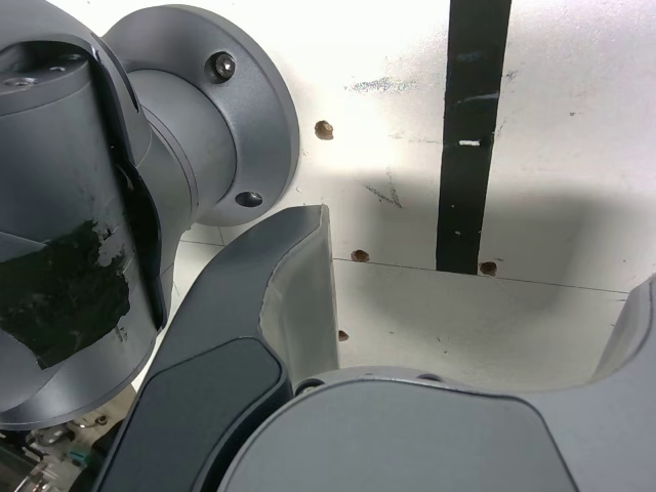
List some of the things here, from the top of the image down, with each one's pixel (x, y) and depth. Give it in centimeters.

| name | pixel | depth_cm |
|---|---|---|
| black tape strip | [478, 33] | 14.1 |
| black tape strip | [57, 299] | 10.3 |

